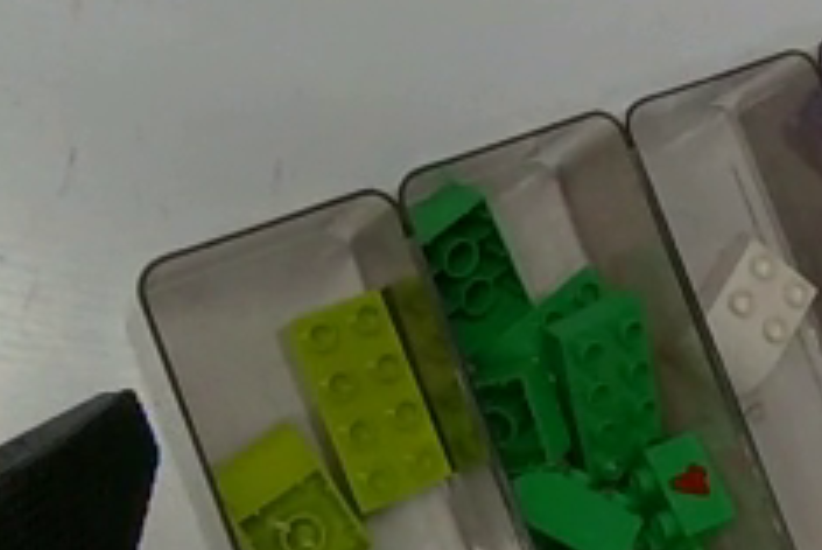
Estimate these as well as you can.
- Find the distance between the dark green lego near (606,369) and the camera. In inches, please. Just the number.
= 17.4
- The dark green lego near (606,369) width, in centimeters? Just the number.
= 2.9
